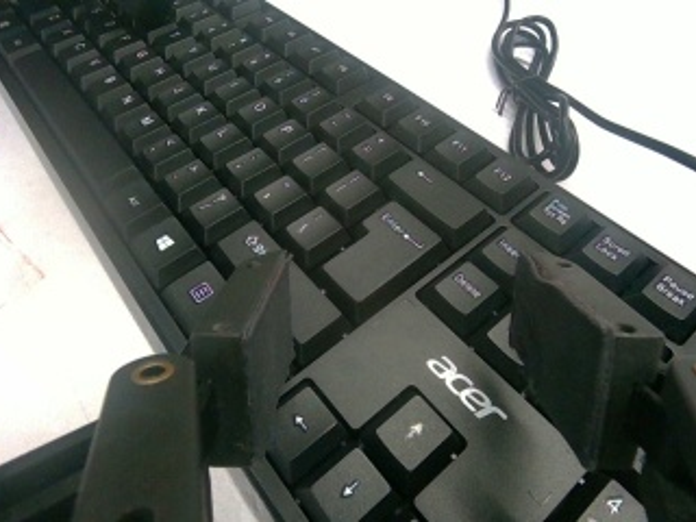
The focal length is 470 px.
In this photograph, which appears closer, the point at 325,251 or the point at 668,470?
the point at 668,470

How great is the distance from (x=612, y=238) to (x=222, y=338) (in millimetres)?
119

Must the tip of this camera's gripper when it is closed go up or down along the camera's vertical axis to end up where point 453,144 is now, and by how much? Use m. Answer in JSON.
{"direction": "up", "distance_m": 0.047}

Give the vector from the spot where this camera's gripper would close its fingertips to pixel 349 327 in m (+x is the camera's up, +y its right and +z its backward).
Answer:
(-0.012, -0.011, -0.019)

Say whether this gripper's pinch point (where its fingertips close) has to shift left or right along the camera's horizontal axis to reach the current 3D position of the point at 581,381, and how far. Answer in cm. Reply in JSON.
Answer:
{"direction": "right", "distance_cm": 2.5}

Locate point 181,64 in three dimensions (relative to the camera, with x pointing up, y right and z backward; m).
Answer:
(0.086, -0.073, -0.207)

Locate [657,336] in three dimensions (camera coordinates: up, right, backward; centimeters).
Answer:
(-1.1, 4.4, -6.6)

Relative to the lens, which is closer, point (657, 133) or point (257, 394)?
point (257, 394)

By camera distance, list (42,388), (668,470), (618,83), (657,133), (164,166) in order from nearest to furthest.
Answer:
(668,470) → (42,388) → (164,166) → (657,133) → (618,83)

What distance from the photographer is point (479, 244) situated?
0.468ft

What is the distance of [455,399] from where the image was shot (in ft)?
0.383

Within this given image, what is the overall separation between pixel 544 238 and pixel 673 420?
0.287 feet

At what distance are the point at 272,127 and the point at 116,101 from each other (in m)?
0.069

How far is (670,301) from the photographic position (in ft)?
0.404

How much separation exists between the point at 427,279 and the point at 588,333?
69 millimetres

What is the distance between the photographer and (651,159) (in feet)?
0.626

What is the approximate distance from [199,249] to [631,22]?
26.8 centimetres

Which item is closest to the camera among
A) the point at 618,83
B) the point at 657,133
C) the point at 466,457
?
the point at 466,457

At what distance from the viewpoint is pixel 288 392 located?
0.394 feet

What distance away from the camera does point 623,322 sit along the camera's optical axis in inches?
2.67

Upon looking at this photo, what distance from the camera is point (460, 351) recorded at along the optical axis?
12.4 centimetres

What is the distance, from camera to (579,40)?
0.818ft

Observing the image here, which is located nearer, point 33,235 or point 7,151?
point 33,235

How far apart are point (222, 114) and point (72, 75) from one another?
0.080 meters

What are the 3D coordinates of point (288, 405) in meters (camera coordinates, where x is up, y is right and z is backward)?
(-0.035, -0.014, -0.115)

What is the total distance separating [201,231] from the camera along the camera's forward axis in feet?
0.494

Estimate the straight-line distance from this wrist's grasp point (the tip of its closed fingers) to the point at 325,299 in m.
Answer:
0.027
